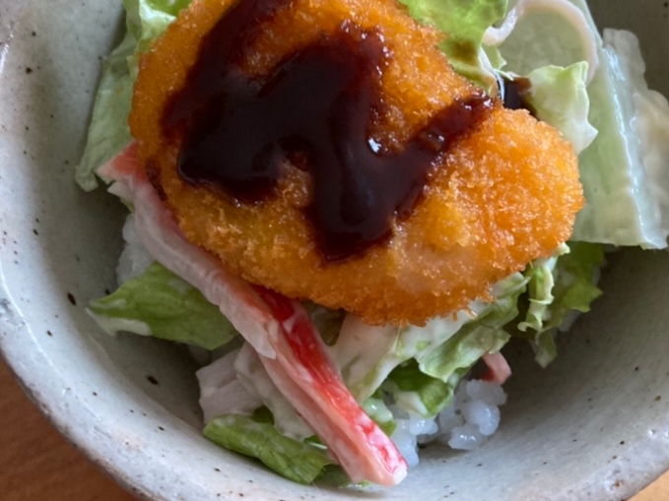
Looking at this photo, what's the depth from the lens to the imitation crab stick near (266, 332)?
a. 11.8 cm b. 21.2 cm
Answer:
b
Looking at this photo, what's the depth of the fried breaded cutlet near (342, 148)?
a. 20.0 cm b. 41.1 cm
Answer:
a
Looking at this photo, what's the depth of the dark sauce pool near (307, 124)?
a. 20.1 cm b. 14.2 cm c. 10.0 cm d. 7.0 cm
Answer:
a
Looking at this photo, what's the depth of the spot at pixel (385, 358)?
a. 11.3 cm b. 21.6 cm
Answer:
b
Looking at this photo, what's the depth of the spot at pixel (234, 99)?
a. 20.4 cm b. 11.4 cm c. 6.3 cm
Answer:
a
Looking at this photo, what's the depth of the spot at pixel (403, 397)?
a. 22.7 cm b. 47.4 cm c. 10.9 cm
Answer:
a
